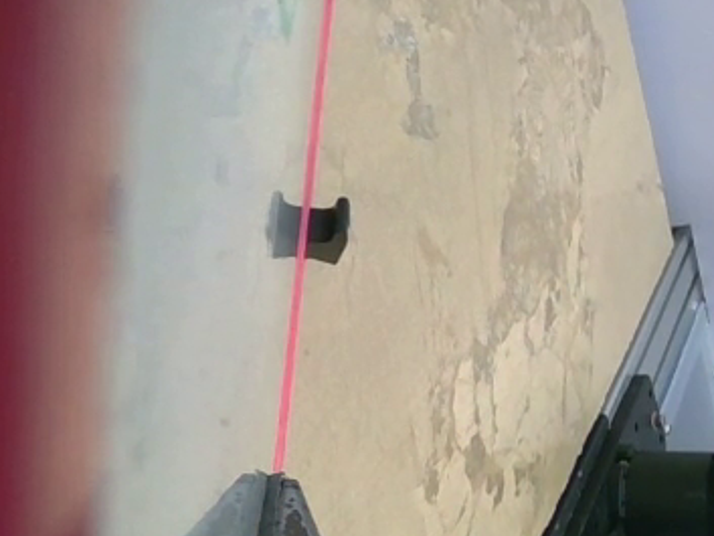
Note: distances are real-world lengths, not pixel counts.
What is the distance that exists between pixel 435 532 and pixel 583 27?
0.380 metres

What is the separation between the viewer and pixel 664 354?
0.709 m

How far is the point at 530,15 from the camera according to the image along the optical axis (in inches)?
21.37

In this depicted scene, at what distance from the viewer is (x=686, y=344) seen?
75.2 cm

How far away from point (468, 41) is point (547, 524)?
0.274 meters

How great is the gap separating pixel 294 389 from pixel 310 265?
0.048 metres

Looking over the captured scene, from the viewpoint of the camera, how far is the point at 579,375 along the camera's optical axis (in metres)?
0.561

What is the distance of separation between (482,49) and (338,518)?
0.882 ft

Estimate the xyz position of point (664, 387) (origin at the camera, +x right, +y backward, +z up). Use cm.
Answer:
(23.9, -69.5, -9.5)

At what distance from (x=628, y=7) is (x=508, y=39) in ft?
0.832

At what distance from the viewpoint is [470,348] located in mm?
440

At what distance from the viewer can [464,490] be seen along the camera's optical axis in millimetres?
421

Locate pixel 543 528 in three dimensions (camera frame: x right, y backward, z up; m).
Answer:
(0.107, -0.499, -0.151)

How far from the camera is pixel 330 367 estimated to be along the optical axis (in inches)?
13.38

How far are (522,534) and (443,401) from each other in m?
0.114

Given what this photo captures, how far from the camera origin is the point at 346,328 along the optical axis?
1.154 ft

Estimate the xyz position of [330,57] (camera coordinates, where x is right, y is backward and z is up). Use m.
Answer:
(-0.012, -0.357, 0.083)

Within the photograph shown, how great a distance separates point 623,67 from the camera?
69.0 cm
